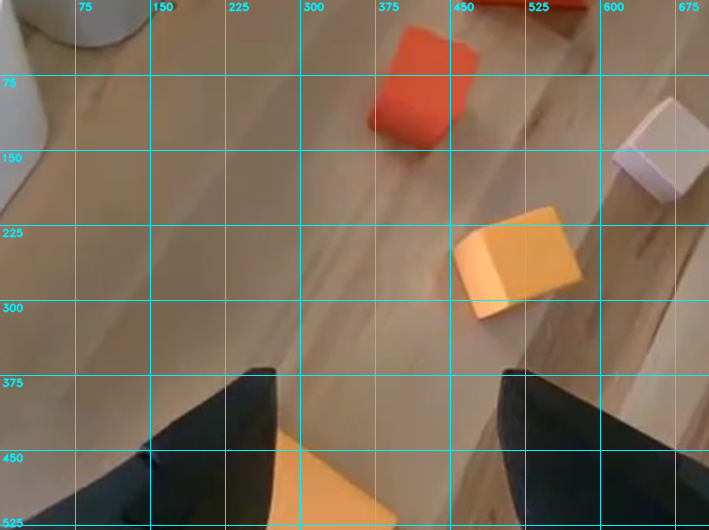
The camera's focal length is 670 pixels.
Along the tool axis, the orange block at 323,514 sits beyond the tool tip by 8 cm.
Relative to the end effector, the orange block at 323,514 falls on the left.
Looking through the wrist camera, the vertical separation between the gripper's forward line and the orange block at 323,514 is 9 cm down.
